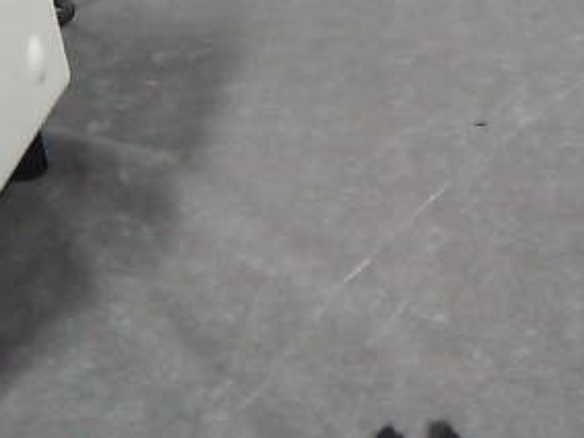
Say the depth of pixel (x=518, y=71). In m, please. I'd say 0.490 m.
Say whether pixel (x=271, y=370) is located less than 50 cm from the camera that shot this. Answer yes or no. yes
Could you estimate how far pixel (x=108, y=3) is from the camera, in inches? 23.9 in.
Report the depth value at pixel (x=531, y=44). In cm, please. Roughly 51.9 cm from the viewpoint.
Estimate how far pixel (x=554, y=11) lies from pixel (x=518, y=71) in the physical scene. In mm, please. Estimated: 96 mm.
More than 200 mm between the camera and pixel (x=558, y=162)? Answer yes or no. yes
